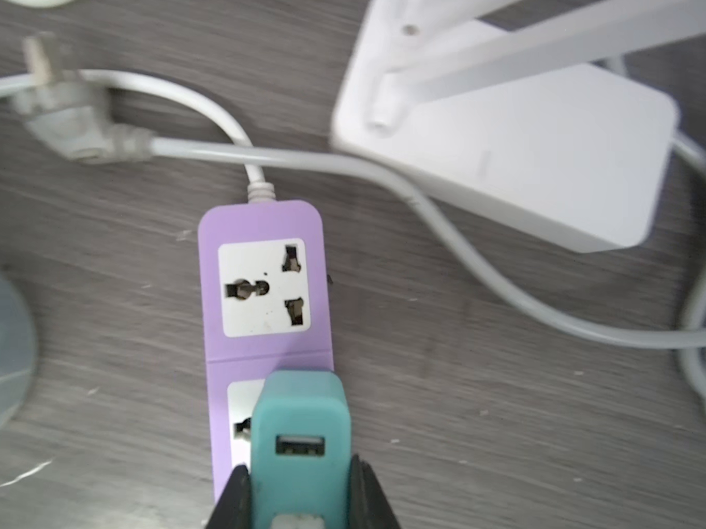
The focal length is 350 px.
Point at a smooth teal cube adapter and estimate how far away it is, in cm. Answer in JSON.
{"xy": [300, 414], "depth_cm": 8.8}
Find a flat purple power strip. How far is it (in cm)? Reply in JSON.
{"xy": [266, 290], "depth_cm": 13.1}
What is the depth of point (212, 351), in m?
0.127
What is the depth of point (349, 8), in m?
0.170
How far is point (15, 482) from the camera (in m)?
0.158
